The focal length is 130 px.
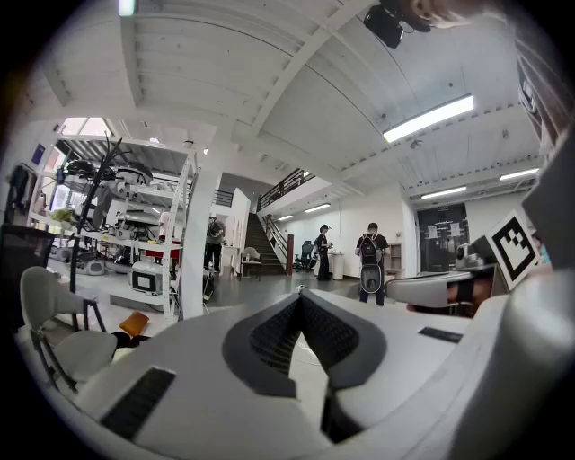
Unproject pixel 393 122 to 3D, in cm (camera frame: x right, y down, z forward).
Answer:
(129.4, -137.9, 127.4)

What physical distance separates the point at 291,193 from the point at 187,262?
3542 millimetres

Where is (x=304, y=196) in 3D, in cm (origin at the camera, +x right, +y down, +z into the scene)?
(26.0, -85.7, 370.5)

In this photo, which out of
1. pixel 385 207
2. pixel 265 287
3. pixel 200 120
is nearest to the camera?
pixel 200 120

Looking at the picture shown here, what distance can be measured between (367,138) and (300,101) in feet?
3.705

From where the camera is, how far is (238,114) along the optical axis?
141.9cm

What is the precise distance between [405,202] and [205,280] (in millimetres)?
4241

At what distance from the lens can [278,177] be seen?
24.956 ft

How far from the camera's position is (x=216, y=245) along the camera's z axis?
3181 mm

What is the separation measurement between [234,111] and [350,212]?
3.498 meters

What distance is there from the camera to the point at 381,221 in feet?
9.517

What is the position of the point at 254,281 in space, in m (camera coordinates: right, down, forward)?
(-0.847, 1.159, 2.676)

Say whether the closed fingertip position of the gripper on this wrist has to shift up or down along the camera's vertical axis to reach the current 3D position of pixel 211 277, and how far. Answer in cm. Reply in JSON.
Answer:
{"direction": "down", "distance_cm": 58.8}

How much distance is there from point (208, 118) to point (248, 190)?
224.29 inches

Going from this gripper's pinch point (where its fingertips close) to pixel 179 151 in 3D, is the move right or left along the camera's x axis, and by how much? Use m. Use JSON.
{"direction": "left", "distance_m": 0.930}

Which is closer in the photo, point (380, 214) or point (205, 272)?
point (205, 272)

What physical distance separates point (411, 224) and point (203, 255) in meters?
4.254

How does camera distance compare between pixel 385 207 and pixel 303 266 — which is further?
pixel 303 266

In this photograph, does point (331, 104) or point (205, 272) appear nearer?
point (331, 104)

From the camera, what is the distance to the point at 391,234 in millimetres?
2660

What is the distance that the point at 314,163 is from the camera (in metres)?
2.304

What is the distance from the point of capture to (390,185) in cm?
278.8

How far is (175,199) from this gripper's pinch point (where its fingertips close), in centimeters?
115.2

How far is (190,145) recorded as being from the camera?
2.916 feet

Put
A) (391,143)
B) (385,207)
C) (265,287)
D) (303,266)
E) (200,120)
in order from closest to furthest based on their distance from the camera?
(200,120), (391,143), (265,287), (385,207), (303,266)

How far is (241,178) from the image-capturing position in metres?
6.659

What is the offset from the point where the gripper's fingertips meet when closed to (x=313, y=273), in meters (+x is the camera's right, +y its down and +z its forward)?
(0.559, 1.393, 3.925)
